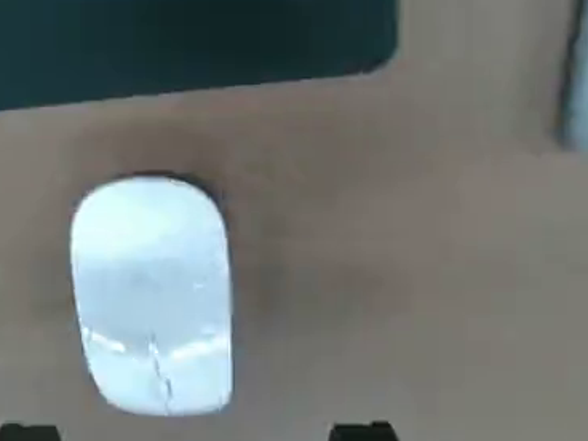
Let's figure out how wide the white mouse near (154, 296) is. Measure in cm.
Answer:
I'd say 5.7 centimeters.
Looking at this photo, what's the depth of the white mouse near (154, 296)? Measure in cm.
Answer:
It's 22.1 centimeters away.
